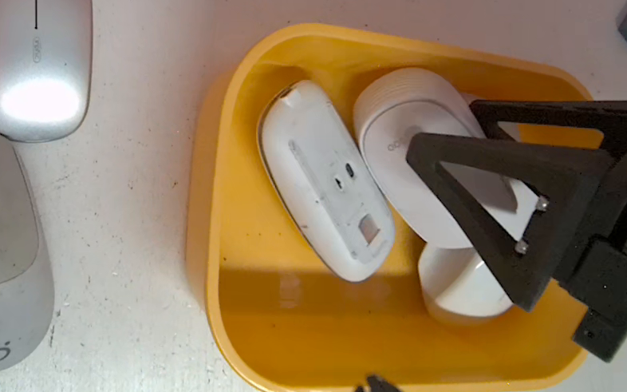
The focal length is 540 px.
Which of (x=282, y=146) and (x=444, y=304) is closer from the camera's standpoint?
(x=282, y=146)

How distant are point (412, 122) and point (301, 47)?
2.78 inches

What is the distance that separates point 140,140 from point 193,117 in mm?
33

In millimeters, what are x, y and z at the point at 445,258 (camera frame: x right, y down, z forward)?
(72, 31, 365)

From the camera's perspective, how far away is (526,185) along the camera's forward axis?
0.946 ft

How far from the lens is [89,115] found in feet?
0.868

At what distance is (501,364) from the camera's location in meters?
0.354

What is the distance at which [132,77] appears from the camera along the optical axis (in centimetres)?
27.5

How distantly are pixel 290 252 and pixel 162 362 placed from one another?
0.095m

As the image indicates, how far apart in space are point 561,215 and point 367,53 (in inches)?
4.14

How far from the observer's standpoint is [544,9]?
43.0cm

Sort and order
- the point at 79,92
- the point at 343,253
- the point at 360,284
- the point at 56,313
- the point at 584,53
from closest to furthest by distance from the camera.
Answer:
the point at 79,92, the point at 56,313, the point at 343,253, the point at 360,284, the point at 584,53

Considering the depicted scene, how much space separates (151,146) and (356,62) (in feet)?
0.393

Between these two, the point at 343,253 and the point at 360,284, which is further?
the point at 360,284

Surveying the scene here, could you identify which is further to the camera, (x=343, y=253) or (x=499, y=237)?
(x=343, y=253)

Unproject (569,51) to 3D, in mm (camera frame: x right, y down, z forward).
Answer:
(176, -102, 445)

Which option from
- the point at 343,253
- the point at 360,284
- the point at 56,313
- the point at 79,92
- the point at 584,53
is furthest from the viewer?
the point at 584,53

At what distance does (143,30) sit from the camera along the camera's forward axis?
0.276m

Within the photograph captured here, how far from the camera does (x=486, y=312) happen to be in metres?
0.371

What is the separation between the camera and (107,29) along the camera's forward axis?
26.5 centimetres

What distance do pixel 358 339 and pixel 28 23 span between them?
0.239 meters

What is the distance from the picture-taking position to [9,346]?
0.234m

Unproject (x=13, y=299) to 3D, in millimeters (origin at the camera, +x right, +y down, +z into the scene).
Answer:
(-133, 45, 222)
